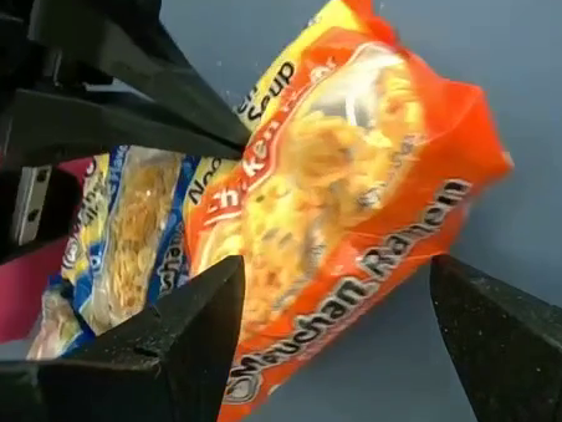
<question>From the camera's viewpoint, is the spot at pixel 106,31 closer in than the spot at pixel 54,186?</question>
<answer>Yes.</answer>
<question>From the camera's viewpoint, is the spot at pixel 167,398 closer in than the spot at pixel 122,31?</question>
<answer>Yes.</answer>
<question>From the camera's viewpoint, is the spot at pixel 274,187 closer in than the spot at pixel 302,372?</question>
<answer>Yes.</answer>
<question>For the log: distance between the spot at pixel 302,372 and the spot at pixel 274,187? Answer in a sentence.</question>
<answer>The 3D distance between the spot at pixel 302,372 and the spot at pixel 274,187 comes to 8.1 cm.</answer>
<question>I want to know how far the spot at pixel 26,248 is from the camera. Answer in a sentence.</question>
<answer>From the lens, the spot at pixel 26,248 is about 19.6 cm away.</answer>
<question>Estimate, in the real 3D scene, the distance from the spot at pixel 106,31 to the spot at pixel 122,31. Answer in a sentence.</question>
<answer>A string stretched from the spot at pixel 106,31 to the spot at pixel 122,31 would measure 0.5 cm.</answer>
